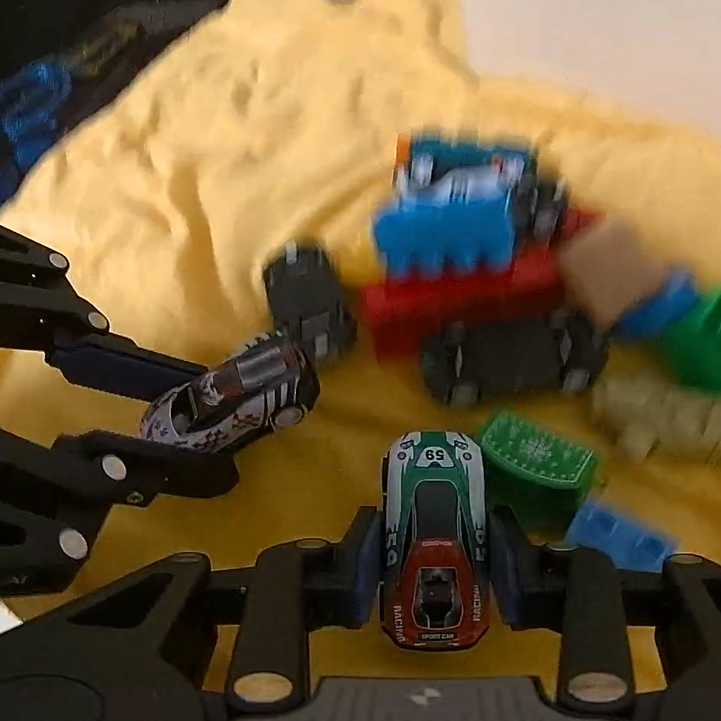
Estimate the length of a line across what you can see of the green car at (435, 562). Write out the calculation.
Actual size ≈ 4.9 cm
Edge pixels: (435, 431), (435, 649)
Apparent size = 649 − 431 = 218 px
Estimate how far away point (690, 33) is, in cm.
20.7
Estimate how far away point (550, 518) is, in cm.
16.7
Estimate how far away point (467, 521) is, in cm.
11.9
